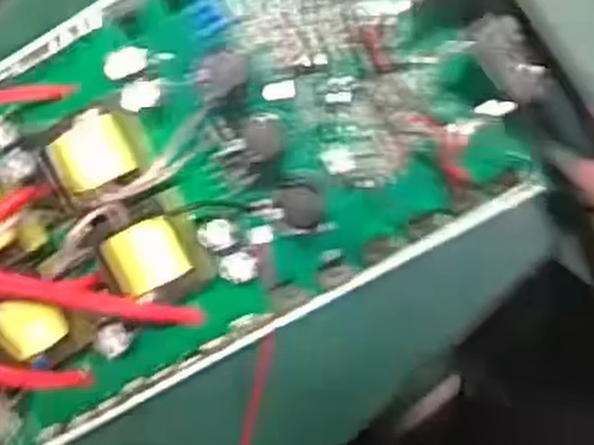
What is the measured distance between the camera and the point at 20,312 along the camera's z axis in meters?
0.40

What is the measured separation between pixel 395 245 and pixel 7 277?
178mm

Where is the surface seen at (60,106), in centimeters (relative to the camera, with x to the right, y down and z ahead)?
(-11.9, -5.8, 41.8)

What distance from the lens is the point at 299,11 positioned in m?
0.41

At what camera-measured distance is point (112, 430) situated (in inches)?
17.82

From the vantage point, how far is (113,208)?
0.39 metres

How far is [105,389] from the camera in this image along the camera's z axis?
441 mm

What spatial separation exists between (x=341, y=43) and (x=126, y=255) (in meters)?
0.14

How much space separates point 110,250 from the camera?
0.40 metres

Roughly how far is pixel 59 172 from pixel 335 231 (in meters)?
0.13

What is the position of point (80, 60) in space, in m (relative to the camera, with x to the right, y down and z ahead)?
(-0.109, -0.081, 0.416)

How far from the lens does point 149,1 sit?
40.7 cm

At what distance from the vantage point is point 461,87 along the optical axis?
0.41 metres

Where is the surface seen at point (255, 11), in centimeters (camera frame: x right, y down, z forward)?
(-2.1, -10.2, 40.9)

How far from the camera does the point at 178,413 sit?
1.503ft
